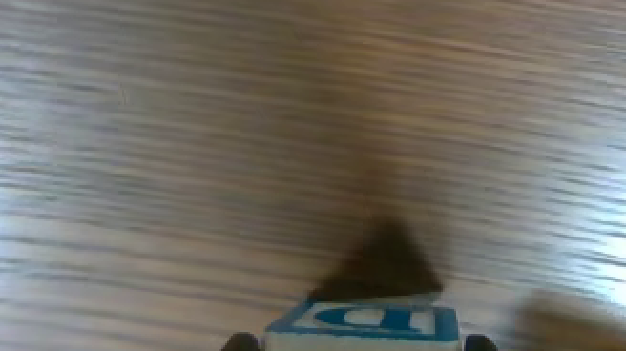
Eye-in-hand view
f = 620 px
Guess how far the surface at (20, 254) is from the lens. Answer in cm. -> 12.3
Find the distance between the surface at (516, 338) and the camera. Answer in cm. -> 12.1
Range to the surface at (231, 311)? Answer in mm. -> 125
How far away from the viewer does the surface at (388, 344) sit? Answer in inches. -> 3.2
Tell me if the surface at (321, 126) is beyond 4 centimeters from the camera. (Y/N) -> Y
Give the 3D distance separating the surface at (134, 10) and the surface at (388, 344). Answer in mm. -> 62
